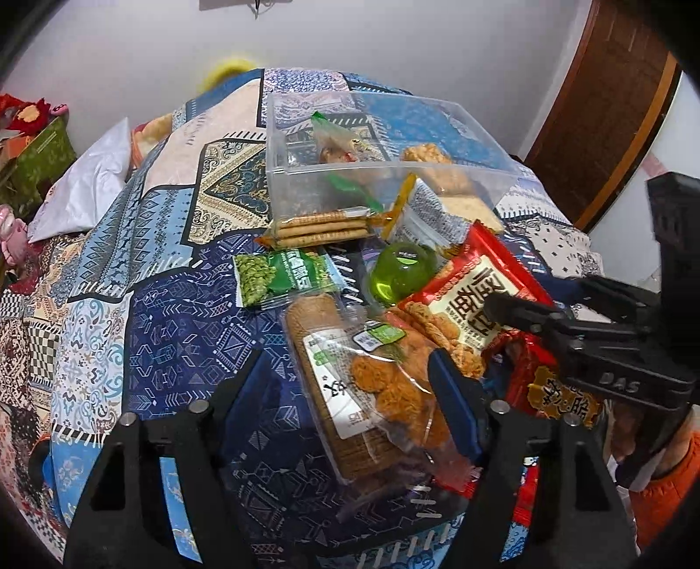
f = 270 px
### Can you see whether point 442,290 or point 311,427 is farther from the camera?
point 442,290

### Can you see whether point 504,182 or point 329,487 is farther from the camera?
point 504,182

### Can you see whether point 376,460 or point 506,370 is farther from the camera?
point 506,370

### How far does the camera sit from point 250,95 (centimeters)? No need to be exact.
36 cm

